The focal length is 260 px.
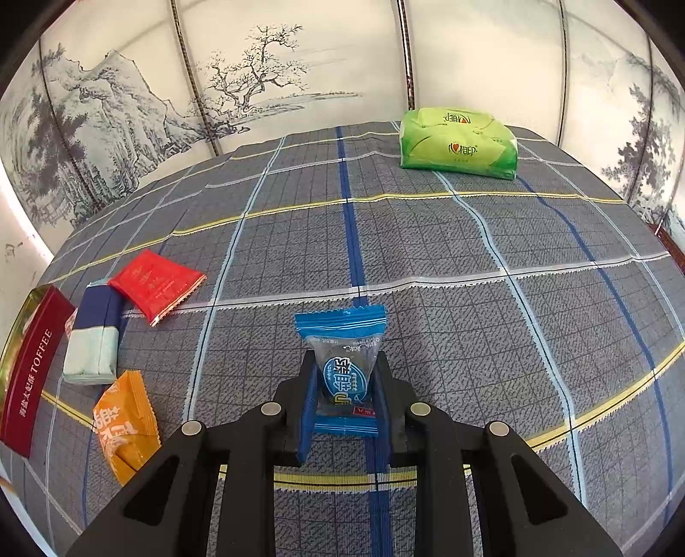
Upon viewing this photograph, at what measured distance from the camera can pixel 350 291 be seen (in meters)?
0.16

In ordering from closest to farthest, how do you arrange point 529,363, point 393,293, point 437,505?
point 437,505, point 529,363, point 393,293

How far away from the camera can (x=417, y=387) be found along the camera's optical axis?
0.388 feet

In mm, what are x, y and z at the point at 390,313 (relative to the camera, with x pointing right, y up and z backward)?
(27, -13, -148)

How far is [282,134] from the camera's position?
53.4cm

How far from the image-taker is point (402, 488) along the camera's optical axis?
88 millimetres

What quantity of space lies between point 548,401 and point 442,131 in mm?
259

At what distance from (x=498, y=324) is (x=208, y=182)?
40.7cm

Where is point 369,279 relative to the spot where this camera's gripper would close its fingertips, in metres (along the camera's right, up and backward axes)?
(0.016, 0.043, -0.038)

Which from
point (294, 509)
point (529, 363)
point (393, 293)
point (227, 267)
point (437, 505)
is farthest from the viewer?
point (227, 267)

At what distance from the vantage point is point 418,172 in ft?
0.85

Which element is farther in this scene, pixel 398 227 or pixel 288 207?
pixel 288 207

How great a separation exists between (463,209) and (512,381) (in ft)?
0.50

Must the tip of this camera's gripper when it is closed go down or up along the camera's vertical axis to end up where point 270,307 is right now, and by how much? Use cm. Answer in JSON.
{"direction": "up", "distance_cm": 2.5}

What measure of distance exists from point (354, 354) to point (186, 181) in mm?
453

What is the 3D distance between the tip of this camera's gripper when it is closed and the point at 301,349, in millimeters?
28

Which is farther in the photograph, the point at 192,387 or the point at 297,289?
the point at 297,289

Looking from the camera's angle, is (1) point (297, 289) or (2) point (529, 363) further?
(1) point (297, 289)

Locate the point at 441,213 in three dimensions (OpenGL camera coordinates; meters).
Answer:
(0.083, 0.065, -0.205)

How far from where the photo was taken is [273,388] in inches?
5.04

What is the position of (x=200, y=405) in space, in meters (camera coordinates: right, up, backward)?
(-0.081, -0.065, -0.124)

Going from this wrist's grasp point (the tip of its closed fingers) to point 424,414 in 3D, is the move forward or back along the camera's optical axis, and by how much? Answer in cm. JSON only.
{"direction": "back", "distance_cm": 5.5}

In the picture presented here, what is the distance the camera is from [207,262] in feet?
0.68

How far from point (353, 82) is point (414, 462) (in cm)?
63.3

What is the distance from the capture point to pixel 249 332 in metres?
0.15

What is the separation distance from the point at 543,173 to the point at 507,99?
0.40m

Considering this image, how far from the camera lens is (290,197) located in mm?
257
